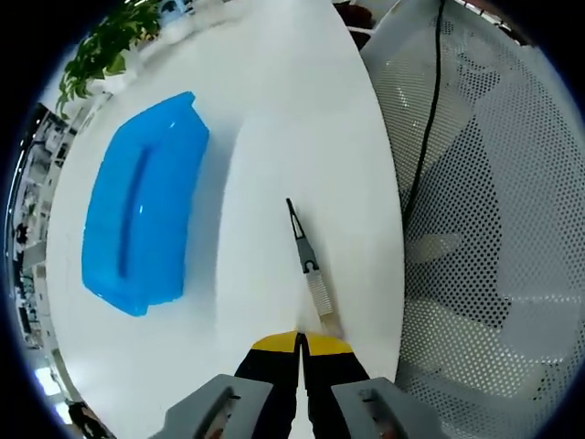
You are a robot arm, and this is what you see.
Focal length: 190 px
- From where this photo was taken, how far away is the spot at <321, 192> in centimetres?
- Around 13.8 cm.
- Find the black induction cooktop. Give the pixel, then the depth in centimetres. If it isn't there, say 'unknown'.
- unknown
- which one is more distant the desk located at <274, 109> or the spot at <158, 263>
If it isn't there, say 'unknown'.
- The desk located at <274, 109>, it's more distant.
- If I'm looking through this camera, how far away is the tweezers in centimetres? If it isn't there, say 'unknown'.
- It's 12.5 cm away.
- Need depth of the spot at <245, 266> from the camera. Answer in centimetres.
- The camera is 13.4 cm from the spot at <245, 266>.
